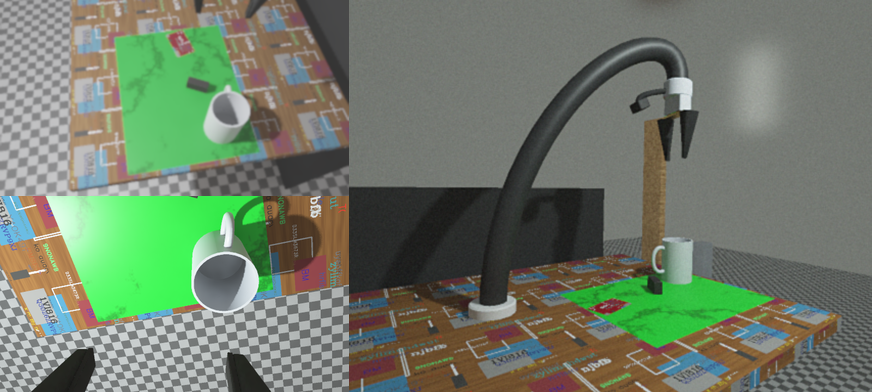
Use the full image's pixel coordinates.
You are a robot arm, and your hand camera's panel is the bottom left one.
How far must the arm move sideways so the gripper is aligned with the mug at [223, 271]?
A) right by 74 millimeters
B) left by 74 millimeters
A

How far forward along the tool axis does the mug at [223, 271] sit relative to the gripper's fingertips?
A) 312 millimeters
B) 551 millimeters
A

